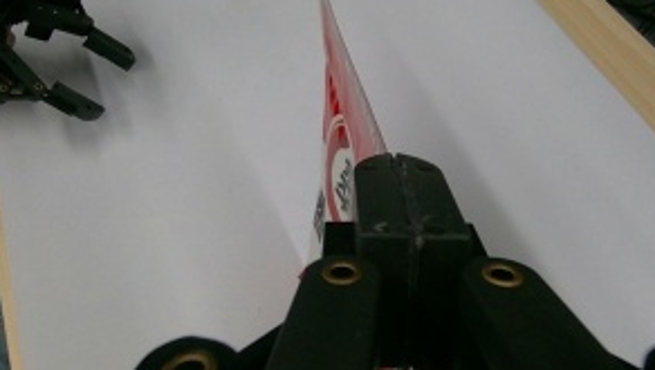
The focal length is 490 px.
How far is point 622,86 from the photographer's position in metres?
0.43

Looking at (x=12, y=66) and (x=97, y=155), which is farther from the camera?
(x=97, y=155)

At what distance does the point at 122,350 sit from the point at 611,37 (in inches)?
19.76

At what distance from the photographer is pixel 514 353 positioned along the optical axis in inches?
2.21

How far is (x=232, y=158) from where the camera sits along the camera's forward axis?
401mm

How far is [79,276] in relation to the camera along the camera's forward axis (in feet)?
1.21

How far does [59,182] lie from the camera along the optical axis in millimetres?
404

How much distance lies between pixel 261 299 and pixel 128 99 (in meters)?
0.22

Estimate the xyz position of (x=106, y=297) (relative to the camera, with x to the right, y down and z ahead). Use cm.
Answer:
(-15.9, 8.0, 36.1)

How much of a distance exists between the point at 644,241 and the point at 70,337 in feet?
1.36

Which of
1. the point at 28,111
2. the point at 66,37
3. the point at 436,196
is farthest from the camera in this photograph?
the point at 66,37

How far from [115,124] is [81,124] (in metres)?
0.03

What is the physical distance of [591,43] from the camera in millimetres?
454

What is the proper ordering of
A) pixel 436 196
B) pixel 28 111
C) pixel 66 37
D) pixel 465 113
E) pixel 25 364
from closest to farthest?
pixel 436 196
pixel 25 364
pixel 465 113
pixel 28 111
pixel 66 37

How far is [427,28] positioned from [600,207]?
21.5 centimetres

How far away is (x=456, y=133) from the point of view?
15.56 inches

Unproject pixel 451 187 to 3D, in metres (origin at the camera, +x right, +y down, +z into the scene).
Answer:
(0.097, 0.001, 0.376)

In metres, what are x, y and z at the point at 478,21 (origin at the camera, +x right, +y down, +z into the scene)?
(0.142, -0.154, 0.444)

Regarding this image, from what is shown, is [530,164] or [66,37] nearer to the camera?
[530,164]

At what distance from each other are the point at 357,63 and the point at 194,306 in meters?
0.24

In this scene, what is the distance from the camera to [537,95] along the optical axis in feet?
1.33

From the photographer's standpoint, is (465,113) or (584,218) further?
(465,113)

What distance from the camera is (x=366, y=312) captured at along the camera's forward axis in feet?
0.21
